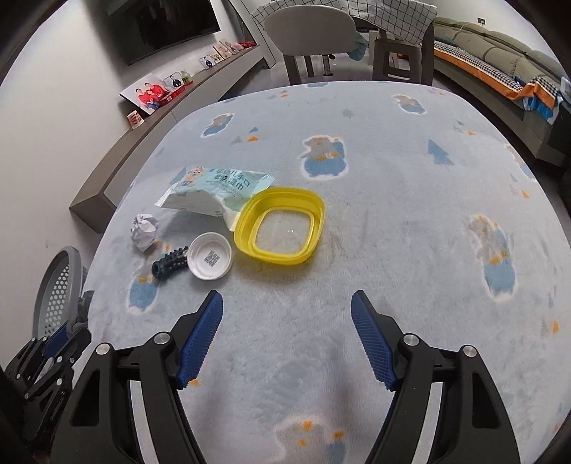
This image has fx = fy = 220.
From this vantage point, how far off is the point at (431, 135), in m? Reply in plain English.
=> The range from the camera to the point at (431, 135) is 0.229 m.
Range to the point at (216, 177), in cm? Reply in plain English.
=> The camera sees the point at (216, 177) at a depth of 19.5 cm.
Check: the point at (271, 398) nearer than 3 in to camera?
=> Nope.
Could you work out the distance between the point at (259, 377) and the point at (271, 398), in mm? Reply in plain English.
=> A string stretched from the point at (259, 377) to the point at (271, 398) would measure 18 mm.
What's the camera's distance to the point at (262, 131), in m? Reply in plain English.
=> The distance from the camera to the point at (262, 131) is 0.298 m.
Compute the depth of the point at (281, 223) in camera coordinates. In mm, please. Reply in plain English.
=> The distance between the lens and the point at (281, 223) is 198 mm.
